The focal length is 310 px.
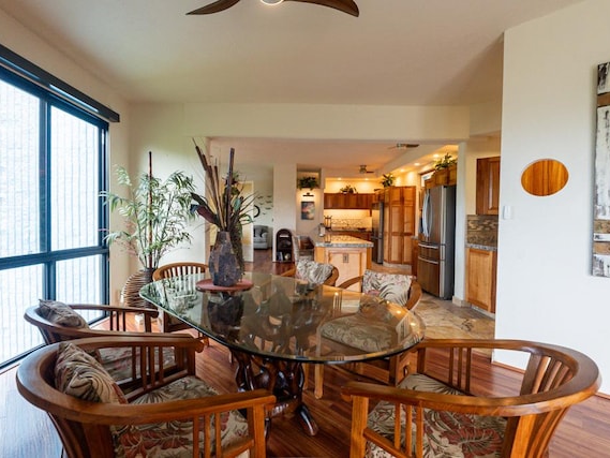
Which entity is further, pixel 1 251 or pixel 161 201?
pixel 161 201

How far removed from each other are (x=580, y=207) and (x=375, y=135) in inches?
89.0

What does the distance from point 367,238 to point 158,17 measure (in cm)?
772

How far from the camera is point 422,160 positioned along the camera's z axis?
567 cm

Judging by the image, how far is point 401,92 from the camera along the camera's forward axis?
3492mm

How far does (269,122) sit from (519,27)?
2547mm

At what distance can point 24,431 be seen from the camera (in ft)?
5.30

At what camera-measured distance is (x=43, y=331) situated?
1251mm

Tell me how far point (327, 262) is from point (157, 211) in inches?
86.9

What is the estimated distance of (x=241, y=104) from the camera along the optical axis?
382 cm

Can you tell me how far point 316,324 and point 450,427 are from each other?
685 millimetres

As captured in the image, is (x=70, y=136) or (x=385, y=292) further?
(x=70, y=136)

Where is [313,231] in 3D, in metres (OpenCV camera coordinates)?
(0.22, 0.06, 8.05)

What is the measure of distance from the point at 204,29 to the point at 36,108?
163 cm

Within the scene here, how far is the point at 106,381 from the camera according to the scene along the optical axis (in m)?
0.83

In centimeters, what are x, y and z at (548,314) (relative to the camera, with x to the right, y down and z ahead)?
(179, 63, 230)

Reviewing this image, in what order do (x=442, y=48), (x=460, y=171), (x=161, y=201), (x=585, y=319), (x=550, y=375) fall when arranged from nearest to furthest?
(x=550, y=375), (x=585, y=319), (x=442, y=48), (x=161, y=201), (x=460, y=171)

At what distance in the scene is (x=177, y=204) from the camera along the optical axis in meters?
3.76

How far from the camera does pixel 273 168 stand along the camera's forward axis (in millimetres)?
7402

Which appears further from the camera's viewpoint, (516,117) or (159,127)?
(159,127)

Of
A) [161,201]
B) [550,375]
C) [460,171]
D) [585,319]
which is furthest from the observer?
[460,171]

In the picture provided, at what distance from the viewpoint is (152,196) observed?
3330mm

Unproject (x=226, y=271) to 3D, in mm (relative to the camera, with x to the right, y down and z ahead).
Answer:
(-543, 297, 2101)
